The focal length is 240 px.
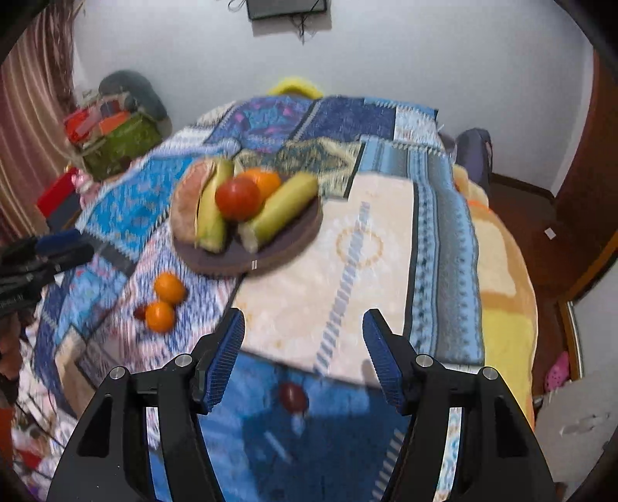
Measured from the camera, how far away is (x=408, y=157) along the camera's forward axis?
389mm

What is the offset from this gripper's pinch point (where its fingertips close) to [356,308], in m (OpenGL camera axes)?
(0.049, -0.012, -0.086)

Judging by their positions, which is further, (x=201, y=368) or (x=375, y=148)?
(x=375, y=148)

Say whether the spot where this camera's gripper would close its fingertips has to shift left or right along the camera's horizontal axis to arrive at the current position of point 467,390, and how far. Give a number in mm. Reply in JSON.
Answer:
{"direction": "right", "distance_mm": 55}

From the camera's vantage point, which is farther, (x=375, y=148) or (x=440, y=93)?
(x=440, y=93)

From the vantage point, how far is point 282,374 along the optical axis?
182 mm

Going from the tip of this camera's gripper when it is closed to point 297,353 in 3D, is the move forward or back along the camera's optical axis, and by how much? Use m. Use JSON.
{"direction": "forward", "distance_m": 0.063}

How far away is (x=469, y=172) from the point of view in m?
0.976

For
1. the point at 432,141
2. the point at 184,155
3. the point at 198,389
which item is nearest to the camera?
the point at 198,389

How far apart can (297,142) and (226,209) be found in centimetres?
29.3

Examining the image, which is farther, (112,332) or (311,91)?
(311,91)

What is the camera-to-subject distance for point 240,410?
0.162 metres

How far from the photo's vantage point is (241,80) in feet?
3.491

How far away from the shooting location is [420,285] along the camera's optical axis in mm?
222

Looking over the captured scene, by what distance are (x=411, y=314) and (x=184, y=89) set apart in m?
1.649

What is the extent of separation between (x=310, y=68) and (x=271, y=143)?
36.58 inches

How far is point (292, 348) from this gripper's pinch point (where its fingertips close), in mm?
80

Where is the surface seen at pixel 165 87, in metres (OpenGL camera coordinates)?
(-0.888, 1.089, -1.068)

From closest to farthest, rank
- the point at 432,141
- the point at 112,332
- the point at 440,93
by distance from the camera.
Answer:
the point at 112,332, the point at 432,141, the point at 440,93

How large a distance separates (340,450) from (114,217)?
464mm

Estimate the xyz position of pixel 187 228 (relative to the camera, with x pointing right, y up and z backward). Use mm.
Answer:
(-137, 33, -262)

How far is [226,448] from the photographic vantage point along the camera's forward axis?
0.461 ft

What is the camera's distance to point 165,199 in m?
0.361

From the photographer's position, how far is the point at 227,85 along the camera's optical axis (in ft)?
3.573

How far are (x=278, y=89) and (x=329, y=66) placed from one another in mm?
311

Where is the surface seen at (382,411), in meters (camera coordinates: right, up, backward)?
(0.065, -0.127, -0.156)

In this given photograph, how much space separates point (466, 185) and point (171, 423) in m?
0.501
